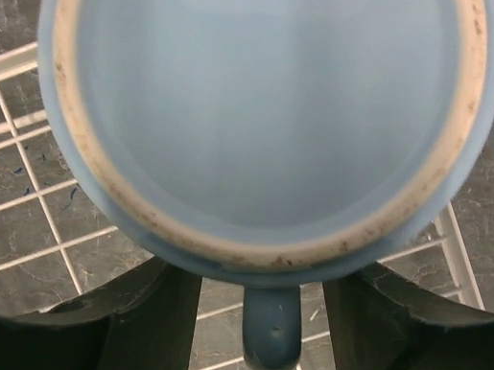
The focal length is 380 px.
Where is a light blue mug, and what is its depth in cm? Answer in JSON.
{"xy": [275, 102], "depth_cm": 7.9}
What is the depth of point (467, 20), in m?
0.074
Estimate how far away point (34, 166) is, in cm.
21.3
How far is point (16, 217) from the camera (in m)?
0.217
